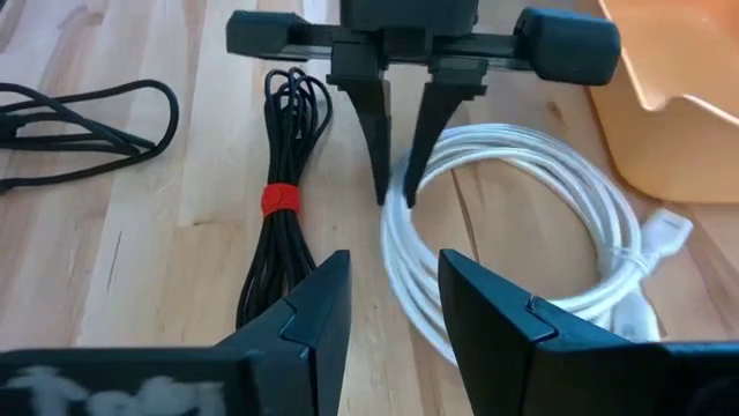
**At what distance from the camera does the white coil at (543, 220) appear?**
approximately 22.4 centimetres

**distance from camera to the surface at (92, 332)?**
approximately 20.0 centimetres

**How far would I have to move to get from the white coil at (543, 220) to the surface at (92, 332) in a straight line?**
approximately 26.0 centimetres

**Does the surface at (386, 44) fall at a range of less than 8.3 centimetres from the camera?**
no

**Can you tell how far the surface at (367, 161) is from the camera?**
approximately 24.8 centimetres

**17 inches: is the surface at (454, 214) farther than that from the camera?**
no

